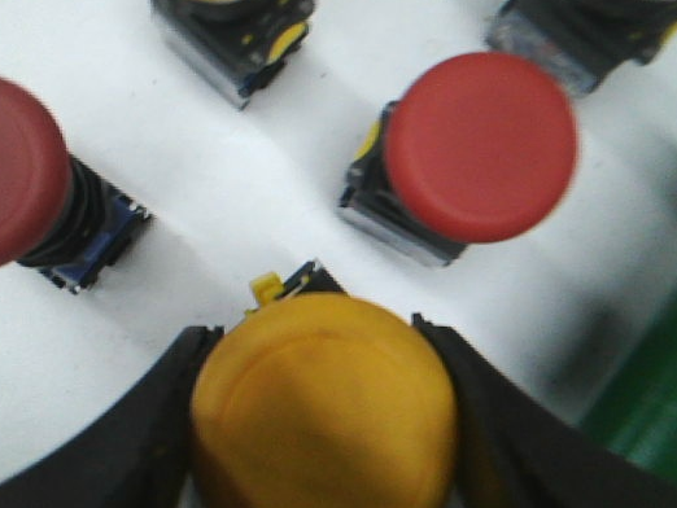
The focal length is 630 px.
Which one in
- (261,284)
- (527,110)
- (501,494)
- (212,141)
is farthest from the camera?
(212,141)

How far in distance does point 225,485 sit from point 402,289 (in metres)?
0.11

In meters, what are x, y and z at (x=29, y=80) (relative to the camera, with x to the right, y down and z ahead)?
(-0.094, -0.053, 0.190)

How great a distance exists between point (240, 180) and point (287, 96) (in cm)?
3.0

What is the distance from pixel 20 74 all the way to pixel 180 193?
0.201 feet

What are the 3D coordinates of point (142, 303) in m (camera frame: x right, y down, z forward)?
(-0.059, 0.015, 0.189)

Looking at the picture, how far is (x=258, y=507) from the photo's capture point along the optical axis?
9.1 cm

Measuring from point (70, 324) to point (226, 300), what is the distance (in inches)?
1.81

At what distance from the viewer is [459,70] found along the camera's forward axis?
12.4 centimetres

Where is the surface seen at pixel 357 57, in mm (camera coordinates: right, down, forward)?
(6, -62, 199)

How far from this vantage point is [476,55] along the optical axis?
12.5 cm

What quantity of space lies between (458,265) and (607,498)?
0.431ft

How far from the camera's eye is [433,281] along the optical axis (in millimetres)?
198

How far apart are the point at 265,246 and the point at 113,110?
0.205 ft

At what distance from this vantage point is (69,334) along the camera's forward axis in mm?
187

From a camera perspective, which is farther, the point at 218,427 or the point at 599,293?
the point at 599,293

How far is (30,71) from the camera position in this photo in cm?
19.0

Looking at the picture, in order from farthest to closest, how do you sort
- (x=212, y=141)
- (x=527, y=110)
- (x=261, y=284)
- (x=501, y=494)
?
(x=212, y=141) > (x=261, y=284) > (x=527, y=110) > (x=501, y=494)

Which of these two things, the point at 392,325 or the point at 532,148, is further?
the point at 532,148

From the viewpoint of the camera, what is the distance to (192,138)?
0.634 ft

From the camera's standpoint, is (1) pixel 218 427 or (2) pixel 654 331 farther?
(2) pixel 654 331

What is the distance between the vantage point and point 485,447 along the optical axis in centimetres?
8.7

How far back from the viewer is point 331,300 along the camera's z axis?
10.2cm
